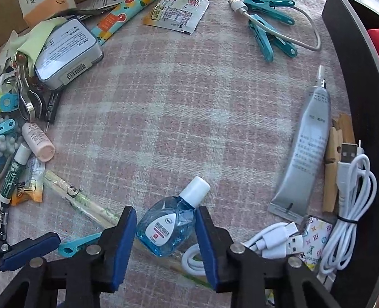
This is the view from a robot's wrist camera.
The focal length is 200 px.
Input: How far are the grey tube at pixel (306,155) and the small blue bottle at pixel (169,226) from each other? Give it in centimetres. Roughly is fine. Answer in a sentence.
Output: The distance from the grey tube at pixel (306,155) to the small blue bottle at pixel (169,226) is 10 cm.
Input: What's the camera depth reading for the spot at pixel (26,180)? Give it in centimetres. Roughly is fine. Answer in a sentence.
Output: The distance from the camera to the spot at pixel (26,180) is 15 cm.
Input: How far back is the spot at pixel (39,45) relative to the spot at pixel (185,299), as seen by the camera? Give it in centimetres. Roughly is fine. Answer in a sentence.
Output: Relative to the camera, the spot at pixel (39,45) is deeper than the spot at pixel (185,299) by 2 cm.
Input: Estimate the real-world distance between the spot at pixel (26,180) and the spot at pixel (185,299). Give it in centimetres. Roughly is fine. Answer in a sentence.
Output: Between the spot at pixel (26,180) and the spot at pixel (185,299), the distance is 19 cm.
